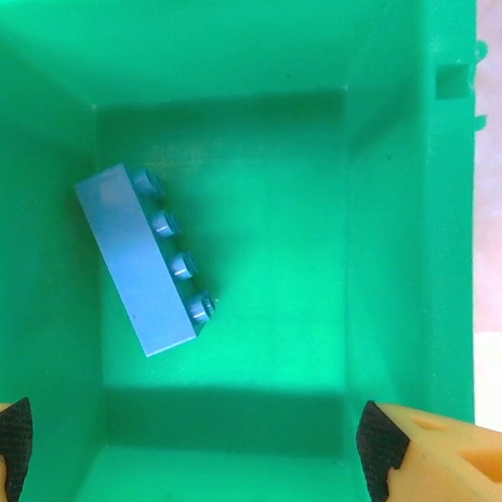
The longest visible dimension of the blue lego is 0.062 m.
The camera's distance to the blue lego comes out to 0.141 m.
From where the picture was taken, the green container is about 0.160 m away.
